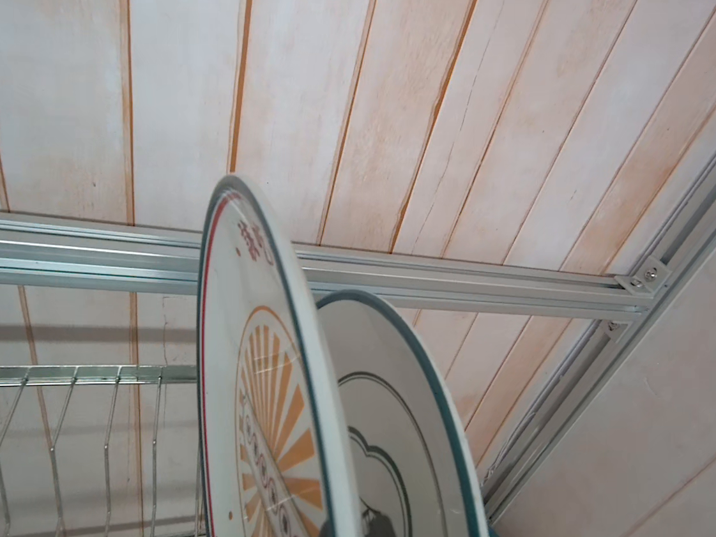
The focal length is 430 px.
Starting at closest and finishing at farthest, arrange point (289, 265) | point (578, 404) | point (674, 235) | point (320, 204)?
point (289, 265) < point (320, 204) < point (674, 235) < point (578, 404)

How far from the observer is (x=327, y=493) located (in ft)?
0.225

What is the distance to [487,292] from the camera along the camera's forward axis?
40.3 centimetres

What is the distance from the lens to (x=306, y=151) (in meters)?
0.326

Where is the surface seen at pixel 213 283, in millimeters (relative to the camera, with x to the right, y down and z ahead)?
(-61, 6, 179)

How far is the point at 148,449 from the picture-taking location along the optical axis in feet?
1.416

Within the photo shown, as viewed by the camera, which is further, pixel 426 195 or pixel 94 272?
pixel 426 195

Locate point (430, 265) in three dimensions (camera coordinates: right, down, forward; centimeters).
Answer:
(6.5, -0.1, 39.0)

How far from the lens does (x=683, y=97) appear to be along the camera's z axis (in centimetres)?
37.7

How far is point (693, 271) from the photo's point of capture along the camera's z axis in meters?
0.441

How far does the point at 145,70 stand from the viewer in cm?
27.7

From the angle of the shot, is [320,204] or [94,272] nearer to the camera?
[94,272]

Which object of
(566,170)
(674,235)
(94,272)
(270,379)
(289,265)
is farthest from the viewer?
(674,235)

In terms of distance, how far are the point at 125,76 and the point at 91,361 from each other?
230 mm

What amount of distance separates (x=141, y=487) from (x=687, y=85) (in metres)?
0.636

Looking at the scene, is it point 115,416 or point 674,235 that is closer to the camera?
point 115,416

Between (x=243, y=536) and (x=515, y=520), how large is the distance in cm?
59.0

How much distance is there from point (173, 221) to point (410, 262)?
0.646 feet

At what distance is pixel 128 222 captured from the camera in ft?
1.054

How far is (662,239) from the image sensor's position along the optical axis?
44.6 cm

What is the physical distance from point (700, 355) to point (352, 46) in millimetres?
442

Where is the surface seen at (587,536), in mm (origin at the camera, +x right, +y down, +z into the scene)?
(292, 318, 523)

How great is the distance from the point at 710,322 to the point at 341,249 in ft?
1.251
